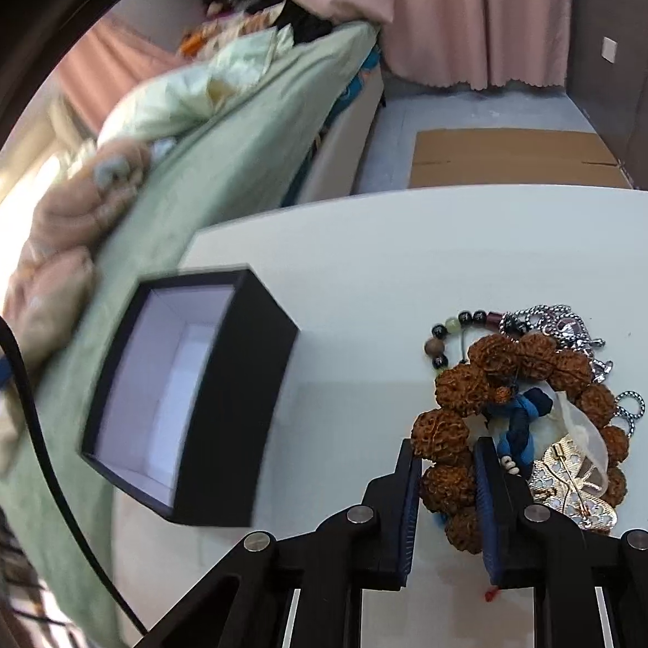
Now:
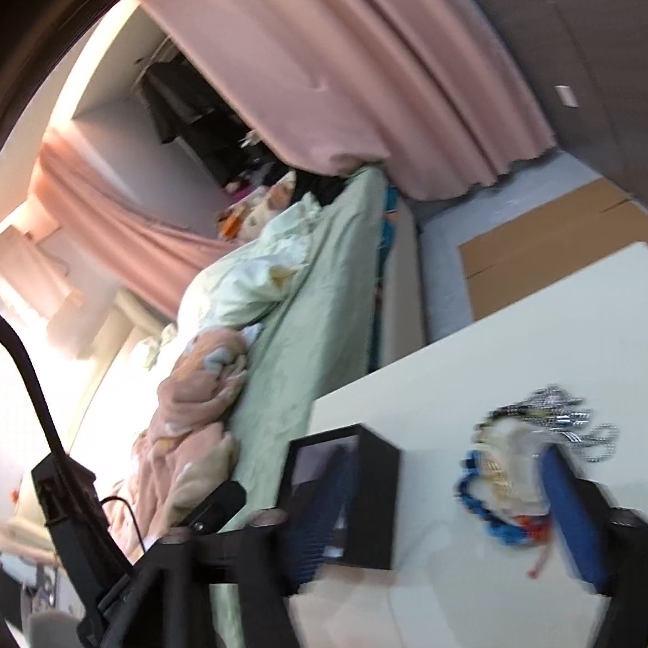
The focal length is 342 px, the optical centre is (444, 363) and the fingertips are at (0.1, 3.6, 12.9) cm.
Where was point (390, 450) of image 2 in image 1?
[283, 322]
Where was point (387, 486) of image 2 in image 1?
[265, 383]
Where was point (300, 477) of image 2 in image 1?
[144, 338]
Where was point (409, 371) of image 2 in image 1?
[336, 218]
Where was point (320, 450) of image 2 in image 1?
[180, 300]
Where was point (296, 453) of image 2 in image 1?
[145, 299]
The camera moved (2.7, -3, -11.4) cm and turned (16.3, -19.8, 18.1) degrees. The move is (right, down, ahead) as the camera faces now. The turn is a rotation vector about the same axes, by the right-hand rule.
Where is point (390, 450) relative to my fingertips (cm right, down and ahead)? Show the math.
In image 1: (283, 322)
Lens distortion: too large to triangulate
Depth by eye ≈ 29.8 cm
Right of the camera ≈ -4.8 cm
Down from the camera ≈ 7.8 cm
From the fingertips = (right, down, depth) − fingertips = (-4.8, 7.8, 29.8) − (0.1, 3.6, 12.9) = (-4.9, 4.2, 16.9) cm
Would the fingertips close on that exact spot? no
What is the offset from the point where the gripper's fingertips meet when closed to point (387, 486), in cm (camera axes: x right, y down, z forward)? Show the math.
In image 1: (265, 383)
Lens distortion: too large to triangulate
Depth by eye ≈ 27.9 cm
Right of the camera ≈ -4.9 cm
Down from the camera ≈ 10.6 cm
From the fingertips = (right, down, depth) − fingertips = (-4.9, 10.6, 27.9) − (0.1, 3.6, 12.9) = (-5.0, 7.0, 15.0) cm
Would the fingertips close on that exact spot? no
